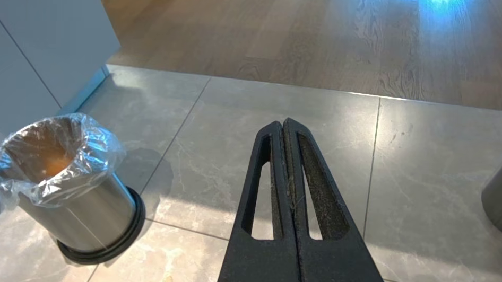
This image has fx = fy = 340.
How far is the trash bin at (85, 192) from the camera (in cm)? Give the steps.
Actual span ≈ 35.2 cm
Opposite edges: (13, 133), (137, 234)
Apparent span = sqrt((137 - 13)^2 + (234 - 133)^2) = 160 px
Depth = focal length * actual span / apparent span = 340 * 35.2 / 160 = 74.8 cm
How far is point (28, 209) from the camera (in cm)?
64.9
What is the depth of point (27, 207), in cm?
64.5
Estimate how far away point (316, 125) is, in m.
1.005
